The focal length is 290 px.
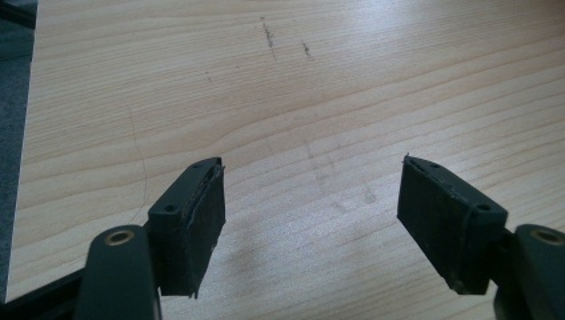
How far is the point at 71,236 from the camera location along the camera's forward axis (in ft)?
0.43

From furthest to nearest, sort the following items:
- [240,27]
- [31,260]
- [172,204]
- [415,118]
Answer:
1. [240,27]
2. [415,118]
3. [31,260]
4. [172,204]

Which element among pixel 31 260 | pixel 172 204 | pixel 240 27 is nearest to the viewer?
pixel 172 204

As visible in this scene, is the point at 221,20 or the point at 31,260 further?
the point at 221,20

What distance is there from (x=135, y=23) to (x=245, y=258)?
0.575 feet

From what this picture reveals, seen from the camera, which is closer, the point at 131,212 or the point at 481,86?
the point at 131,212

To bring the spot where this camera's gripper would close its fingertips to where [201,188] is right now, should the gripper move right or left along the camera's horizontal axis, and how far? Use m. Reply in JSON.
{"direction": "left", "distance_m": 0.033}

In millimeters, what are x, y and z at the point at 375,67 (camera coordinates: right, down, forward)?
(57, -56, 175)

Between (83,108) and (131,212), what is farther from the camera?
(83,108)

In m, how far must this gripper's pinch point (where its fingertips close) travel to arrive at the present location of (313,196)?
0.03

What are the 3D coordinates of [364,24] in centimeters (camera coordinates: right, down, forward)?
(5.6, -9.0, 19.2)

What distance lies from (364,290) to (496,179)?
87mm

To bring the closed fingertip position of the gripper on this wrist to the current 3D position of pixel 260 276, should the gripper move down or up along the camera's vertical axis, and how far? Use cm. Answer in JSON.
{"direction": "down", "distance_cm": 4.4}

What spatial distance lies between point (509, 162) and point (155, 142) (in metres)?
0.18

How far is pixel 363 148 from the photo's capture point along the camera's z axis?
0.493 ft

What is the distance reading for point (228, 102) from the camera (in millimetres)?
165

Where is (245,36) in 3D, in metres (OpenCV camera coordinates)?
(-0.023, -0.081, 0.189)

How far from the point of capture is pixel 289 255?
12.7 centimetres

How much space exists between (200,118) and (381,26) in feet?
0.44

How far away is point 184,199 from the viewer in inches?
2.86

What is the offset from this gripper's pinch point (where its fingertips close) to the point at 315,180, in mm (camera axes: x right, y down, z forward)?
(6, 4, 31)

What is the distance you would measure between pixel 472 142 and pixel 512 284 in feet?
0.36

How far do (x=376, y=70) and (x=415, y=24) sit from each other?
0.05 meters

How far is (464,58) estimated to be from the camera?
0.583 ft

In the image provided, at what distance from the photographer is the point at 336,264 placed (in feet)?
0.41

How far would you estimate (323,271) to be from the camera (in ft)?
0.41

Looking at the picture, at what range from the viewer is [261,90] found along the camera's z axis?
0.17 m
